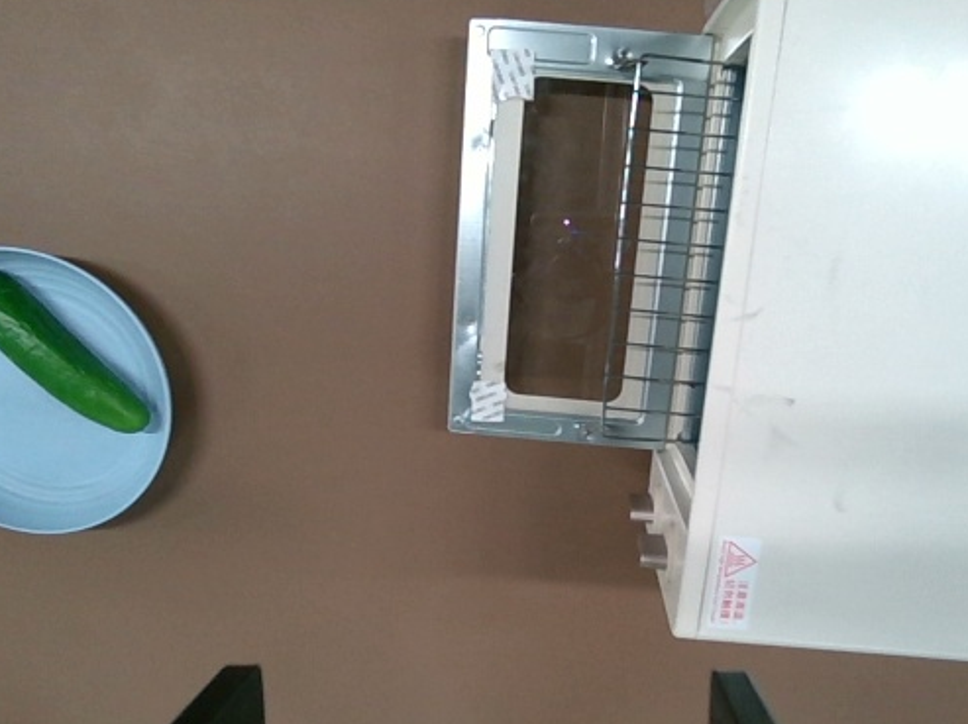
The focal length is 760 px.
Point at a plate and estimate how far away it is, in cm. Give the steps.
Location: (14, 458)
Endpoints: (41, 254), (41, 532)
Apparent span = 532 − 254 = 278 px
Real span ≈ 22.2 cm
Distance from the camera = focal length × real span ÷ apparent span = 760 × 22.2 ÷ 278 = 60.7 cm
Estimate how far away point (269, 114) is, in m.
0.549
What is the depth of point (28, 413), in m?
0.599
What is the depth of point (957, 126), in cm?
35.2
